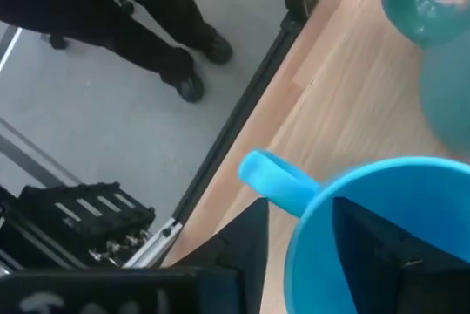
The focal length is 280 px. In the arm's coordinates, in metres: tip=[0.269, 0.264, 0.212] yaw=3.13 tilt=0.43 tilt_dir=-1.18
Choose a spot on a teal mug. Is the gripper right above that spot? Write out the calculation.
Teal mug: at (468, 71)
Spot straight below the gripper: (300, 206)
Error right in the picture ≈ 0.067 m
Error up in the picture ≈ 0.055 m
Picture right, in the arm's axes = (cos(yaw), sin(yaw)) = (cos(3.13), sin(3.13)) = (-1.000, 0.012)
Picture up, in the arm's axes = (-sin(yaw), cos(yaw)) = (-0.012, -1.000)
Move = error right × picture right + error up × picture up = 0.067 × (-1.000, 0.012) + 0.055 × (-0.012, -1.000) = (-0.068, -0.054) m
Goal = tip + move = (0.269, 0.264) + (-0.068, -0.054) = (0.201, 0.210) m
Length of the move = √((-0.068)² + (-0.054)²) = 0.087 m
Lined up (within 0.02 m)? 0.087 ≥ 0.02, so no
